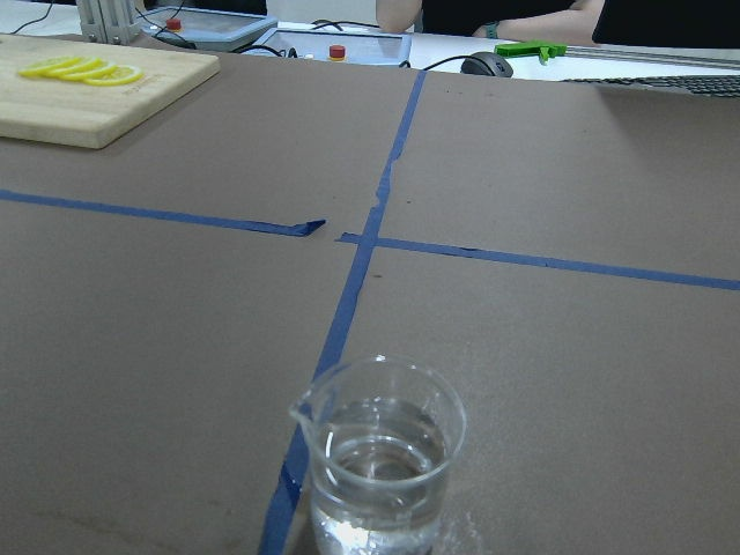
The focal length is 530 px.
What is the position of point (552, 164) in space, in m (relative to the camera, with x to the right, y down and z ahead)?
(0.155, -0.095, 0.459)

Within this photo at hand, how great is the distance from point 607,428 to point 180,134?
1.348 ft

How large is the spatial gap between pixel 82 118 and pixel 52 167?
6.0 cm

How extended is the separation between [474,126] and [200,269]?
32.3 centimetres

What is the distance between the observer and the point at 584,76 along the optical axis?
1026 mm

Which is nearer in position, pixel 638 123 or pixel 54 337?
pixel 54 337

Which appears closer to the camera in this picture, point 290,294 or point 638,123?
point 290,294

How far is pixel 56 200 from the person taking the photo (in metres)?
0.372

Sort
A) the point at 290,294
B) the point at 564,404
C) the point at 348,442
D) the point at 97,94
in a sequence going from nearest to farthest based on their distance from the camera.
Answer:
1. the point at 348,442
2. the point at 564,404
3. the point at 290,294
4. the point at 97,94

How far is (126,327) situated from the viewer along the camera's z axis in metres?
0.272

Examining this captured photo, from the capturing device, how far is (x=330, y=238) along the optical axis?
1.143 ft

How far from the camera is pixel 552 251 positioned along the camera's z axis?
0.349 meters

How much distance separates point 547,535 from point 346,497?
86 mm

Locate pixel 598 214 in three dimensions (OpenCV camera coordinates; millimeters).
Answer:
(167, -45, 392)

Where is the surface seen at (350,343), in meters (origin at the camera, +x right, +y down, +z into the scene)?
(-0.010, 0.035, 0.270)

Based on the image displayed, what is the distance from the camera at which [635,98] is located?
24.30 inches

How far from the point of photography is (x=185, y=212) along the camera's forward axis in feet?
1.204

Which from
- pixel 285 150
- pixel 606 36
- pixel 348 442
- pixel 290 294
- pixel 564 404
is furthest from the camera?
pixel 606 36

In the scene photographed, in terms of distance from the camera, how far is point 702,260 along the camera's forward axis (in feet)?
1.143

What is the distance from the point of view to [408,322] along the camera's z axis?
0.940 ft

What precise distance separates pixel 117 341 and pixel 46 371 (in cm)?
3.2

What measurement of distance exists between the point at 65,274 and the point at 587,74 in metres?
1.027
